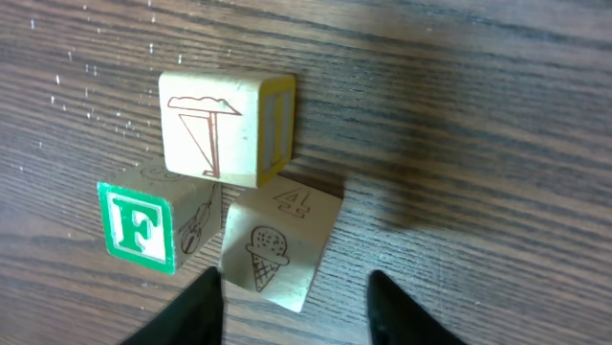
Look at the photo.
1. Work out how far the gripper fingertips are from the cream cube near x=283, y=214. Answer in centimetres.
2.3 cm
